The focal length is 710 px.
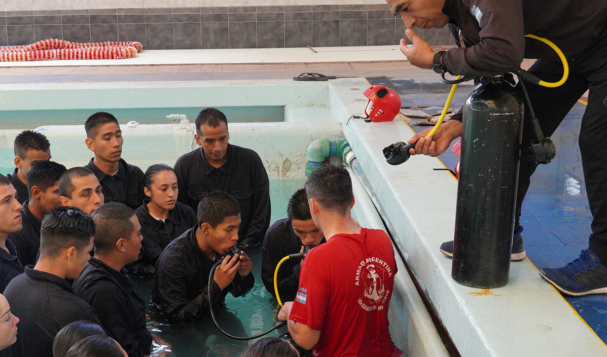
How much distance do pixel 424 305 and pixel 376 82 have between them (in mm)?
5629

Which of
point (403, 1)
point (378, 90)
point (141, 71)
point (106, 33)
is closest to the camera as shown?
point (403, 1)

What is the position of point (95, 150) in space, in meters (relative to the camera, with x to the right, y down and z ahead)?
(-1.46, -0.20, 4.87)

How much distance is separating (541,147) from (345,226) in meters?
0.84

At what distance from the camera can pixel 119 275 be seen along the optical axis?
3406 mm

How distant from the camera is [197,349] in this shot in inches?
157

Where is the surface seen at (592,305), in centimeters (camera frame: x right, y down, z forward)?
(115, 51, 293)

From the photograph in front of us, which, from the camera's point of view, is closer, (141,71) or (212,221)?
(212,221)

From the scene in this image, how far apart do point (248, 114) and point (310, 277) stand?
624cm

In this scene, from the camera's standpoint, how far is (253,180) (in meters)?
5.19

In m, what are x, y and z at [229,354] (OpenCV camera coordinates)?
(-0.42, 0.99, 3.93)

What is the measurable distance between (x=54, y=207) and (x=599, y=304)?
2977 millimetres

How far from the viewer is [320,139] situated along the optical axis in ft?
23.4

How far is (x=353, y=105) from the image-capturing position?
7.26 m

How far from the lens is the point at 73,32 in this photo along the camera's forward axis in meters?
12.4

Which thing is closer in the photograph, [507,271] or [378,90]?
[507,271]

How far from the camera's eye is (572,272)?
3016mm

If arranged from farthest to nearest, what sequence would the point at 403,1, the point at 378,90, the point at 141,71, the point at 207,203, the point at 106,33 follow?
the point at 106,33, the point at 141,71, the point at 378,90, the point at 207,203, the point at 403,1

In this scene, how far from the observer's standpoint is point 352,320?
3062 millimetres

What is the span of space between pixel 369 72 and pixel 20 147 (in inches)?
241

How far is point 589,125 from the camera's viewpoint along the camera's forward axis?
297cm

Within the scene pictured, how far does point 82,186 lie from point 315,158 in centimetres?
335

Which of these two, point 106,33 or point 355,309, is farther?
point 106,33
